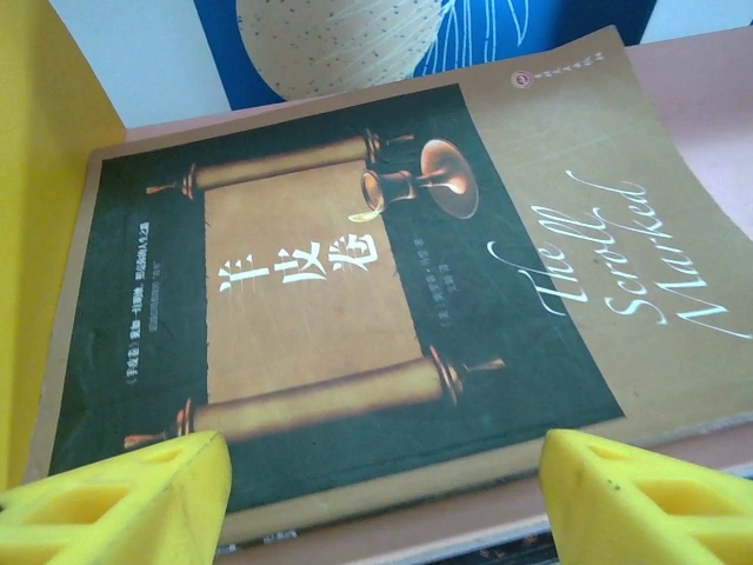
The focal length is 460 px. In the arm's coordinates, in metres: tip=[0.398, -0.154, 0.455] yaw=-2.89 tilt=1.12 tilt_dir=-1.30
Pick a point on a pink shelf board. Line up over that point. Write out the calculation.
Pink shelf board: at (707, 94)
Going straight down, the gripper lands at: (388, 478)
Offset right in the picture ~ 0.147 m
Offset up in the picture ~ 0.163 m
Picture right, in the arm's axes = (cos(yaw), sin(yaw)) = (cos(-2.89), sin(-2.89)) = (-0.969, -0.249)
Picture up, in the arm's axes = (-sin(yaw), cos(yaw)) = (0.249, -0.969)
Move = offset right * picture right + offset up * picture up = 0.147 * (-0.969, -0.249) + 0.163 * (0.249, -0.969) = (-0.102, -0.195) m
New position = tip + move = (0.398, -0.154) + (-0.102, -0.195) = (0.296, -0.349) m
Length of the move = sqrt((-0.102)**2 + (-0.195)**2) = 0.220 m
Lined up before the move (within 0.02 m)? 0.220 >= 0.02, so no
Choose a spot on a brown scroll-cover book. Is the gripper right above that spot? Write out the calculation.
Brown scroll-cover book: at (354, 296)
Going straight down, the gripper lands at: (388, 478)
Offset right in the picture ~ -0.009 m
Offset up in the picture ~ 0.050 m
Picture right, in the arm's axes = (cos(yaw), sin(yaw)) = (cos(-2.89), sin(-2.89)) = (-0.969, -0.249)
Picture up, in the arm's axes = (-sin(yaw), cos(yaw)) = (0.249, -0.969)
Move = offset right * picture right + offset up * picture up = -0.009 * (-0.969, -0.249) + 0.050 * (0.249, -0.969) = (0.021, -0.046) m
New position = tip + move = (0.398, -0.154) + (0.021, -0.046) = (0.419, -0.200) m
Length of the move = sqrt(0.021**2 + (-0.046)**2) = 0.051 m
Lined up (within 0.02 m)? 0.051 >= 0.02, so no
